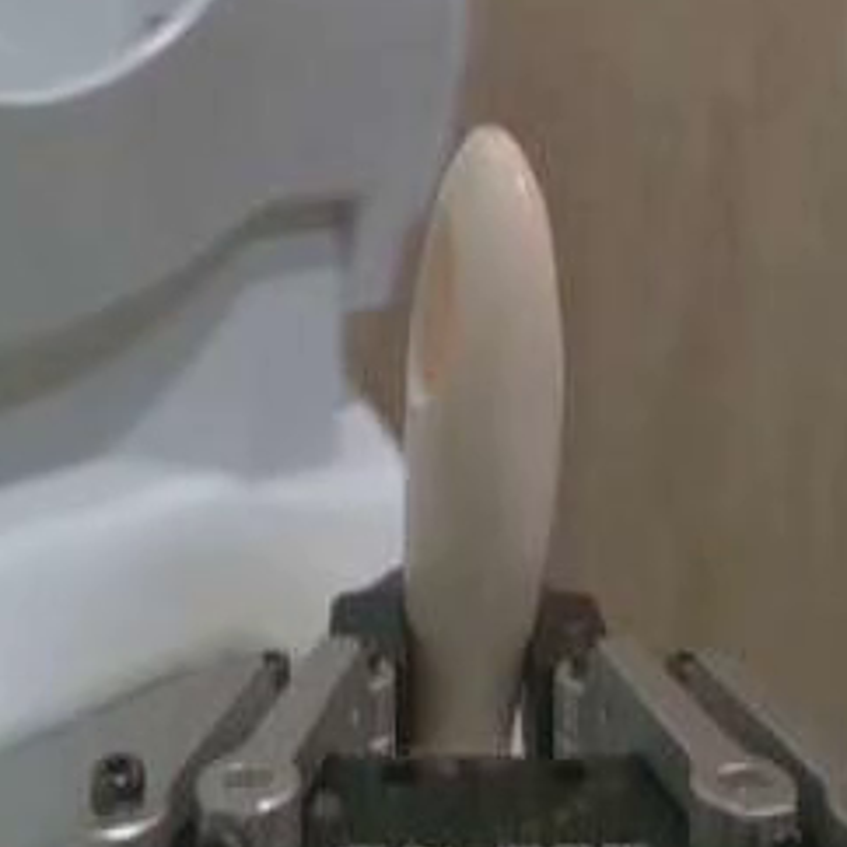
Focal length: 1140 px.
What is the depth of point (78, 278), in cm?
37.3
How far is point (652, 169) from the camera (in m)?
0.758
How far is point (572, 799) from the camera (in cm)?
13.3
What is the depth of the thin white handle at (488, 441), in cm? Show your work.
Real size ≈ 2.4 cm
Opposite edges: (404, 441), (561, 441)
Size in the image = 561 - 404 = 157 px
Depth = focal length × real size / size in the image = 1140 × 2.4 / 157 = 17.4 cm
